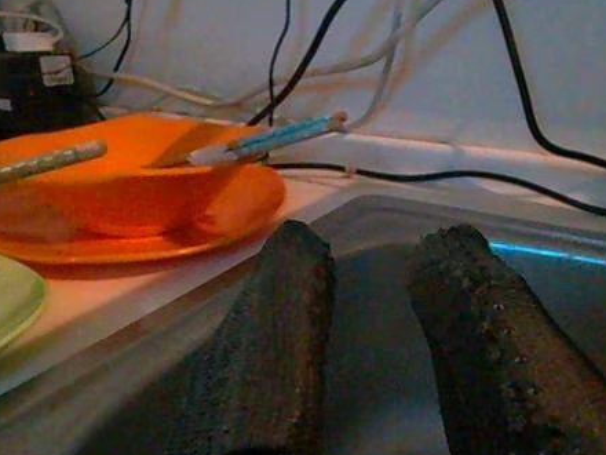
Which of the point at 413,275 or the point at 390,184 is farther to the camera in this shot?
the point at 390,184

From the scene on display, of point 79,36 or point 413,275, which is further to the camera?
point 79,36

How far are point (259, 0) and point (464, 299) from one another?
49.1 centimetres

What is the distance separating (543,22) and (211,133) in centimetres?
26.8

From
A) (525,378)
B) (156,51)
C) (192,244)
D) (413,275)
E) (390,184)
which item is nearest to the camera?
(525,378)

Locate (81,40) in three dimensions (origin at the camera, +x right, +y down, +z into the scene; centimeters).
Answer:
(-27.7, -23.5, 70.1)

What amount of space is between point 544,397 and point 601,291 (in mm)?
311

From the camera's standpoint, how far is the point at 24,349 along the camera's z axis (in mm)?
269

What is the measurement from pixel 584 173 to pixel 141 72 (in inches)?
19.00

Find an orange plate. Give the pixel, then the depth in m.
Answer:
[105, 243], 0.373 m

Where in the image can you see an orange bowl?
(124, 170)

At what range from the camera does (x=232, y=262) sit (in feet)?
1.16

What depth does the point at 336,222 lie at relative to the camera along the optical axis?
0.41 m

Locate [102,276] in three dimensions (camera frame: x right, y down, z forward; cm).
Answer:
(-11.9, 2.9, 33.9)

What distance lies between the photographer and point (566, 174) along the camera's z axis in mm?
397

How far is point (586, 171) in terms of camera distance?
38.9cm

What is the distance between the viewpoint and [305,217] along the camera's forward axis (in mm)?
425

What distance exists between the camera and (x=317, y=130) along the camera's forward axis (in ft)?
1.04

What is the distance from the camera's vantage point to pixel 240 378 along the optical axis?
0.06 m
